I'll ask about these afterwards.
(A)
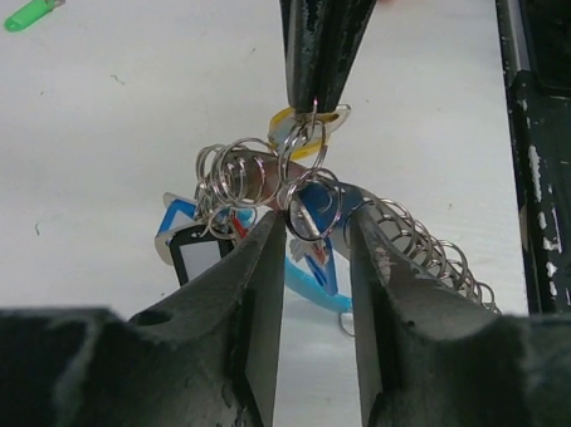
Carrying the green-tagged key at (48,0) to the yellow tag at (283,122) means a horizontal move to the right in the frame.
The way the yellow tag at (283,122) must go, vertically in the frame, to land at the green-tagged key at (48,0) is up.
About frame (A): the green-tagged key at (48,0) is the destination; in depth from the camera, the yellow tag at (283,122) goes farther
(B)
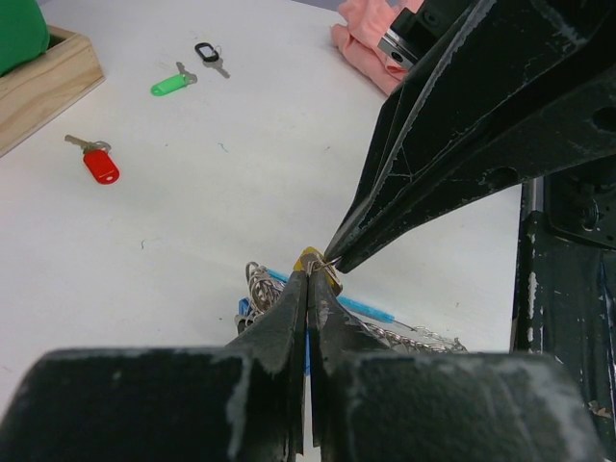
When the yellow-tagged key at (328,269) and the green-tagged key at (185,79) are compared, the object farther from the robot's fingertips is the green-tagged key.
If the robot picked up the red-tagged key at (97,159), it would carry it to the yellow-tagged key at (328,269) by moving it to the right in the frame.
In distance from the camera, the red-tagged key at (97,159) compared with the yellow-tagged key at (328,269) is farther.
